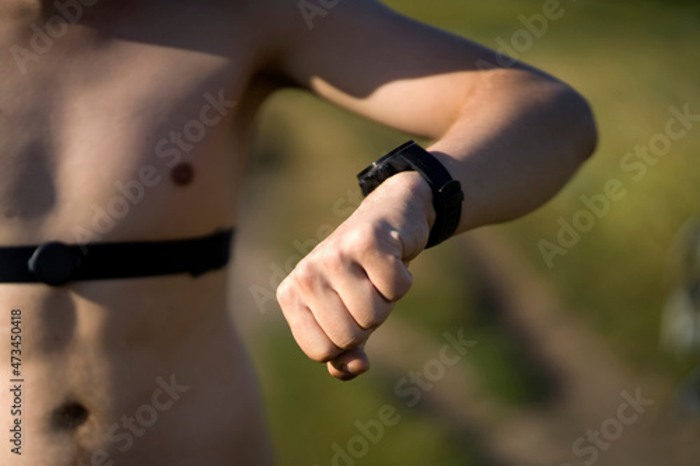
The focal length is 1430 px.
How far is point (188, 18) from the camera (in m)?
1.138
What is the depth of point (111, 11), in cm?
112.6
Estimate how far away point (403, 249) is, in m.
0.868
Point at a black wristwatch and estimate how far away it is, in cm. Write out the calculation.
Pixel: (436, 182)
Opposite edges: (384, 156), (458, 216)
Apparent span = √((458 − 384)² + (216 − 156)²) = 95 px
True span ≈ 6.3 cm
Depth = focal length × true span / apparent span = 1430 × 6.3 / 95 = 94.8 cm
